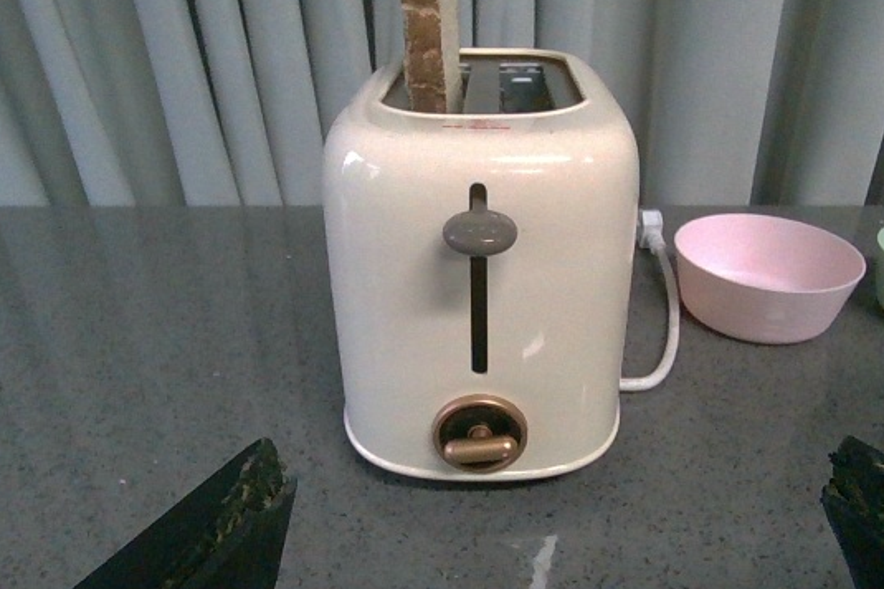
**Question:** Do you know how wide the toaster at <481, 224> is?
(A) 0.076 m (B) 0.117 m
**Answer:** B

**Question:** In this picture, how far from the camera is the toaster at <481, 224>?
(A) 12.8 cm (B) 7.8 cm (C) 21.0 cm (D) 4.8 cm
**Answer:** C

